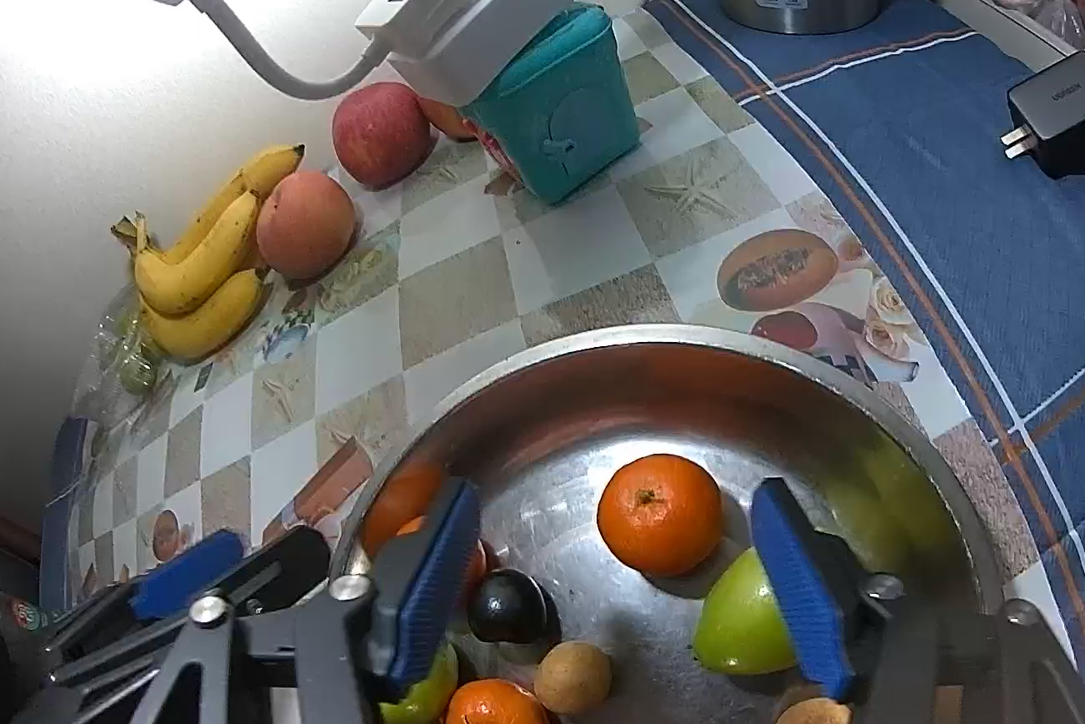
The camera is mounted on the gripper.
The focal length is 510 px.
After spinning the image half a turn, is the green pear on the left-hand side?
yes

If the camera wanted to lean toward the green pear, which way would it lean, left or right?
right

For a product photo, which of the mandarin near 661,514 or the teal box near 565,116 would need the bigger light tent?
the teal box

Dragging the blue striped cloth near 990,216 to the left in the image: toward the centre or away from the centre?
toward the centre

